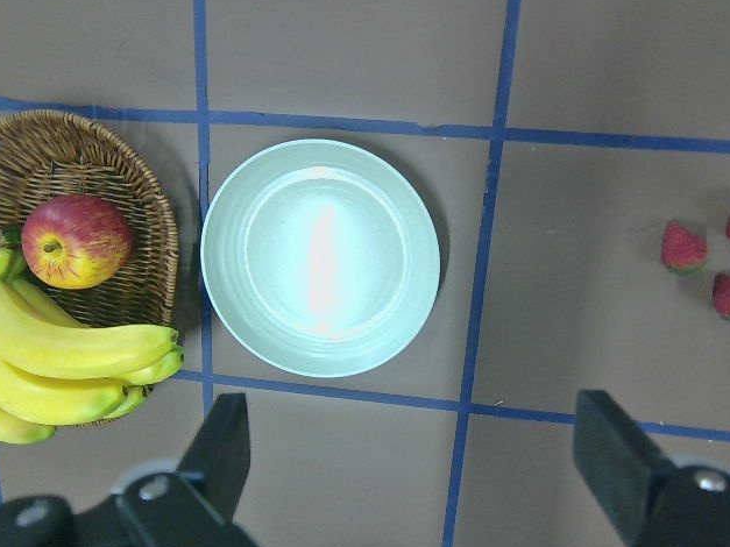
estimated 3D distance, pixel (600, 514) to pixel (394, 146): 38 centimeters
pixel (91, 411) camera depth: 43 centimeters
pixel (134, 492) or pixel (65, 406) farther away: Pixel (65, 406)
farther from lens, pixel (600, 514) or pixel (715, 221): Pixel (600, 514)
pixel (422, 371) camera depth: 48 centimeters
